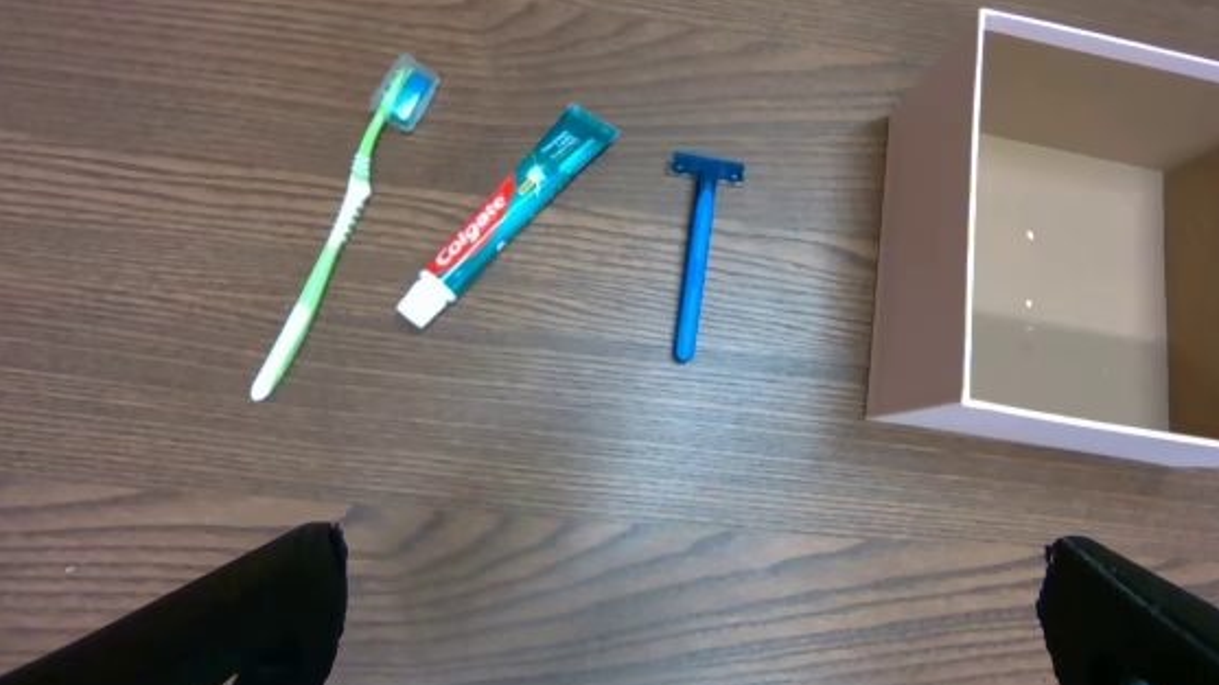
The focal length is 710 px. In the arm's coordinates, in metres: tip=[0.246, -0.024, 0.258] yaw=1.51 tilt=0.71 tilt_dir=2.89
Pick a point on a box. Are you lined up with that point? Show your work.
Box: pixel (1112, 298)
Where the gripper would land if lowered vertically: (605, 500)
Gap right in the picture ≈ 0.294 m
Gap up in the picture ≈ 0.118 m
Picture right, in the arm's axes = (cos(yaw), sin(yaw)) = (cos(1.51), sin(1.51)) = (0.061, 0.998)
Picture up, in the arm's axes = (-sin(yaw), cos(yaw)) = (-0.998, 0.061)
Move = gap right × picture right + gap up × picture up = 0.294 × (0.061, 0.998) + 0.118 × (-0.998, 0.061) = (-0.100, 0.301) m
New position = tip + move = (0.246, -0.024) + (-0.100, 0.301) = (0.146, 0.277) m
Distance to move = √((-0.100)² + 0.301²) = 0.317 m
Lined up (within 0.02 m)? 0.317 ≥ 0.02, so no
